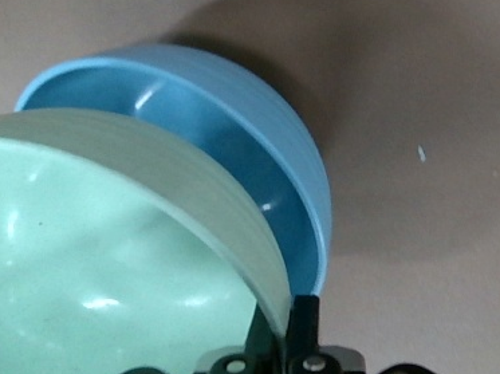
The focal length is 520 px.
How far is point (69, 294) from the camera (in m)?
0.190
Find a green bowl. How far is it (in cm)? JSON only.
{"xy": [73, 247], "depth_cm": 19.3}
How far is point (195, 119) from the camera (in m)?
0.224
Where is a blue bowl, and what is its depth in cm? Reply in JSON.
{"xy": [260, 125], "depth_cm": 17.8}
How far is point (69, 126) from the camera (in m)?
0.129
